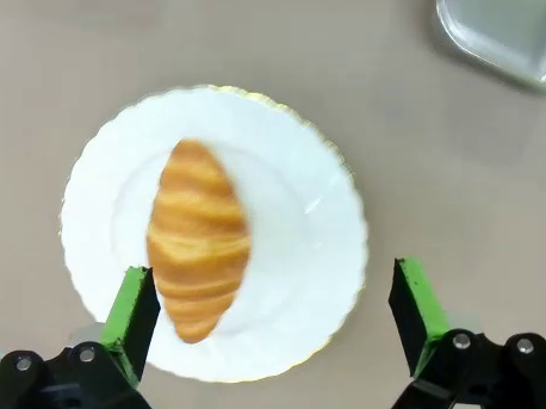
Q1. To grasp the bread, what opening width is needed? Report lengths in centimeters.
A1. Somewhere near 6.9 cm.

